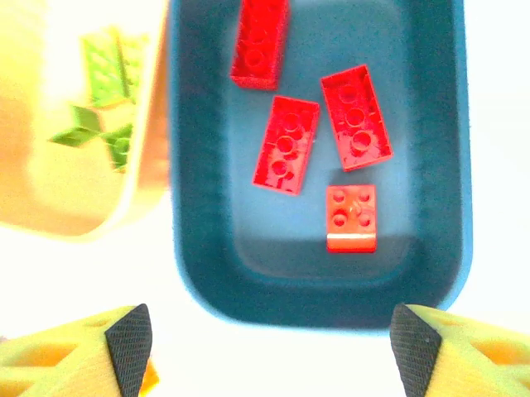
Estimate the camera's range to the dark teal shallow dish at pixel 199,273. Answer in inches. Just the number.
8.0

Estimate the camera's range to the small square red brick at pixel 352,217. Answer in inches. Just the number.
8.4

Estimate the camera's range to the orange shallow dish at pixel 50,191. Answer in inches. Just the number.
11.3

